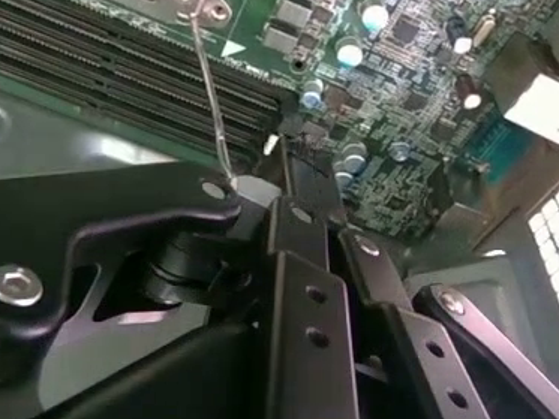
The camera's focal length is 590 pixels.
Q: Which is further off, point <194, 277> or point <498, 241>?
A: point <498, 241>
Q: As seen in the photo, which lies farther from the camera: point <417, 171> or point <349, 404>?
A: point <417, 171>
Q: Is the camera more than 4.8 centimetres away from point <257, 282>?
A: yes
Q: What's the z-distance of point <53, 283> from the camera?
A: 7.4 centimetres
